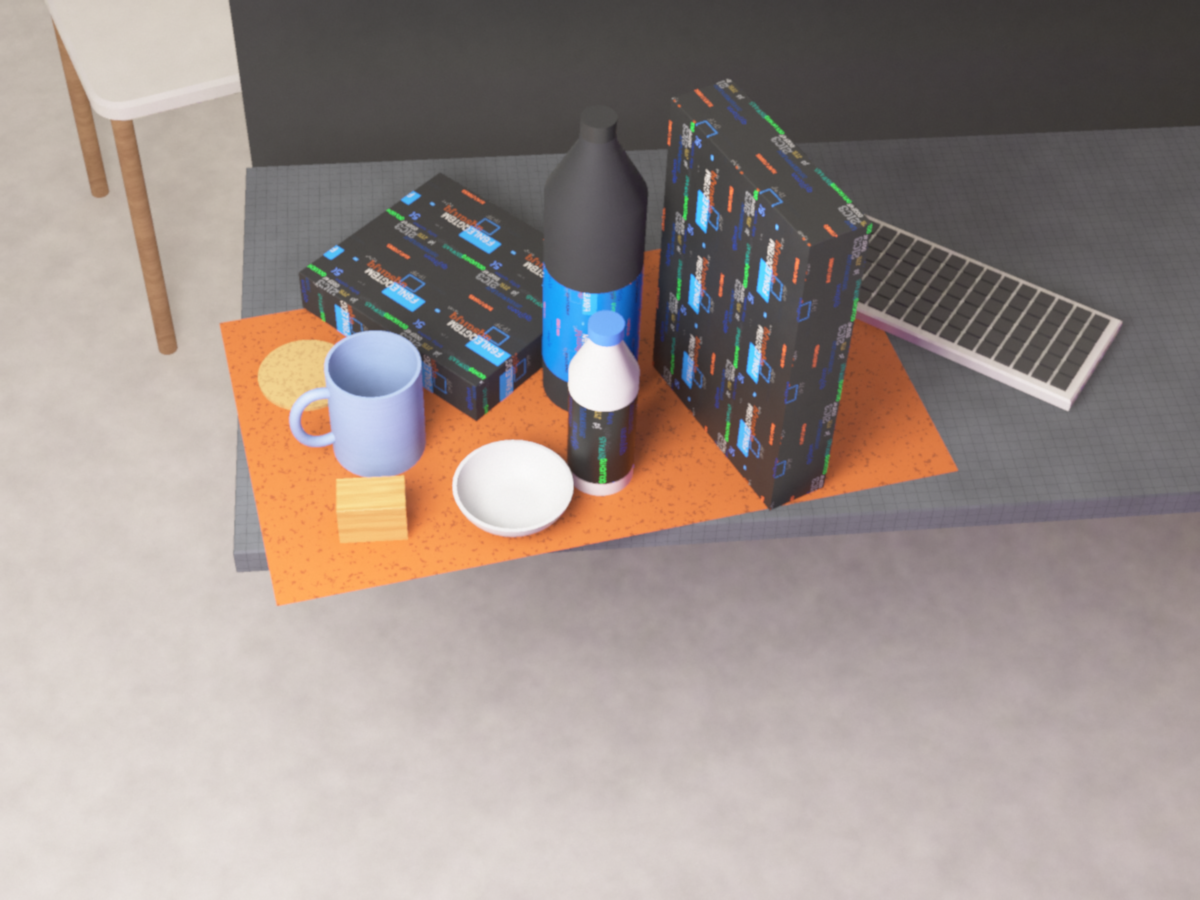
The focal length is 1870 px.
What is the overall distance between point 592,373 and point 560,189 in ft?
0.507

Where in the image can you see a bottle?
(591, 246)

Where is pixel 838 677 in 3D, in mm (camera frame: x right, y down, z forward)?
(306, 292, 2393)

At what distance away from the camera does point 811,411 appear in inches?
61.85

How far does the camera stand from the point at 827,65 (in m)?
2.105

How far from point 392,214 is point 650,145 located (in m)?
0.448

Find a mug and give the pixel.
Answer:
[368, 422]

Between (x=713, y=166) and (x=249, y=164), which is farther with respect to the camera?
(x=249, y=164)

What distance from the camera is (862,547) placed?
2537mm

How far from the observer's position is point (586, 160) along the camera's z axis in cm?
152.6

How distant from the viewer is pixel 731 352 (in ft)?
5.247

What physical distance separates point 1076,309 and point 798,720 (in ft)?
2.468

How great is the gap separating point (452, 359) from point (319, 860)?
0.783 metres

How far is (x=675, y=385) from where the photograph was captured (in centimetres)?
173.0

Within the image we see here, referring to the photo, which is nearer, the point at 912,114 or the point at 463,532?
the point at 463,532

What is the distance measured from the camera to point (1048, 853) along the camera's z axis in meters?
2.233

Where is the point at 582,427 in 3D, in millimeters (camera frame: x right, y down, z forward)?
(-15, -19, 1595)

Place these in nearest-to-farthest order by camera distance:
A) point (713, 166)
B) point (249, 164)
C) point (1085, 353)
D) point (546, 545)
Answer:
point (713, 166)
point (546, 545)
point (1085, 353)
point (249, 164)

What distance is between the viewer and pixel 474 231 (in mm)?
1809
